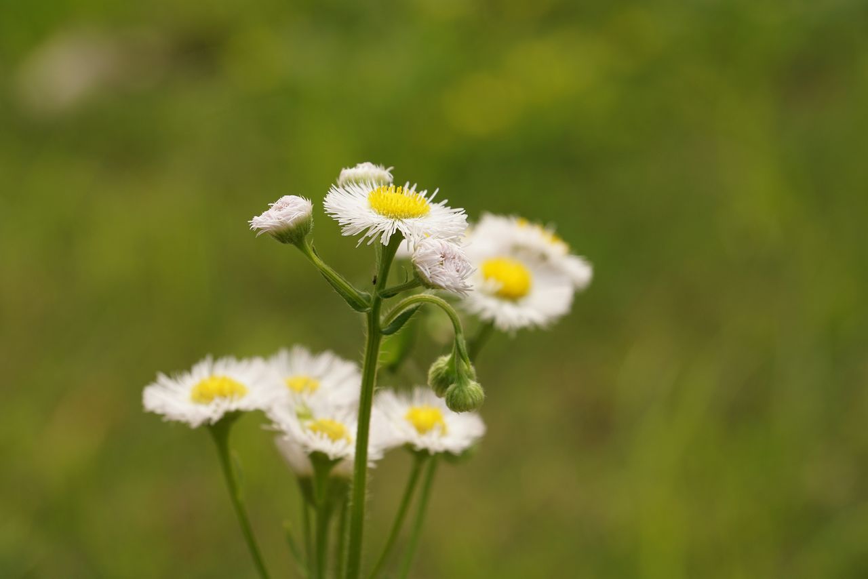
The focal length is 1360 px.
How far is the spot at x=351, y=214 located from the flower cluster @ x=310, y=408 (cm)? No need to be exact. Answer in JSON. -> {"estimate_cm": 4}
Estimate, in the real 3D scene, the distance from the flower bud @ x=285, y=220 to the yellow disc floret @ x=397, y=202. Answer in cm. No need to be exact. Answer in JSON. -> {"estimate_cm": 2}
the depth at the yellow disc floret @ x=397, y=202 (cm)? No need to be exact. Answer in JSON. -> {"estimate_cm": 20}
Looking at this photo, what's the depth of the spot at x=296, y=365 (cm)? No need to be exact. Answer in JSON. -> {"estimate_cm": 24}
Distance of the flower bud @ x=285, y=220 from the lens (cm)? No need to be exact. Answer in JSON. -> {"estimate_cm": 20}
